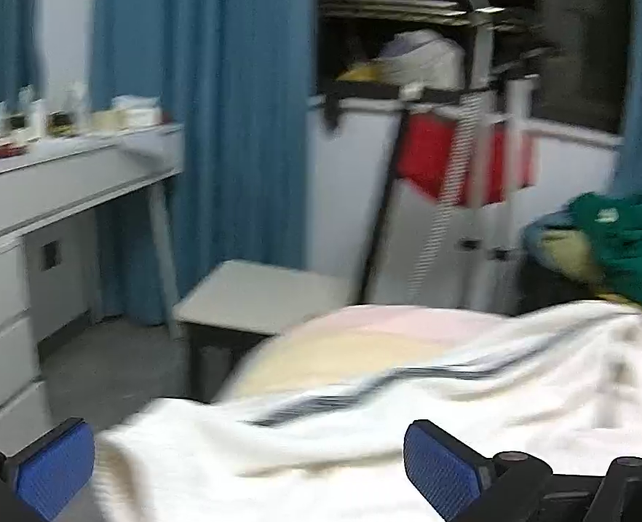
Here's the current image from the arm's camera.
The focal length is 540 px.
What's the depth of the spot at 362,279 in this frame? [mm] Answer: Approximately 1153 mm
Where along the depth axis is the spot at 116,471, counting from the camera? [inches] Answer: Approximately 12.5 in
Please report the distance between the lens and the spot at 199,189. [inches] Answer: Approximately 74.0 in
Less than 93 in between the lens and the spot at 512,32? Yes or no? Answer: Yes
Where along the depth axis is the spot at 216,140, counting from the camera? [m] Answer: Approximately 1.832 m
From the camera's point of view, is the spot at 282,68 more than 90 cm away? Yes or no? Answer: Yes
